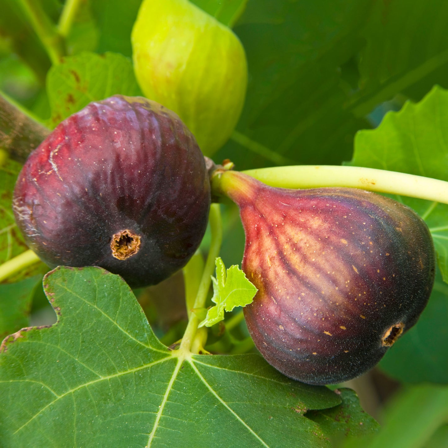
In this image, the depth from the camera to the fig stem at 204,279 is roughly 20.8 centimeters.
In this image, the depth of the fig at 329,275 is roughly 17.0 centimeters.
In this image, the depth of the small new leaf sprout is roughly 18.1 centimeters.
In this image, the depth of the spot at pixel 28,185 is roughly 18.6 centimeters.
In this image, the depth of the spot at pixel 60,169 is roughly 17.9 centimeters.
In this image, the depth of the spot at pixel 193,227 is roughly 19.0 centimeters.
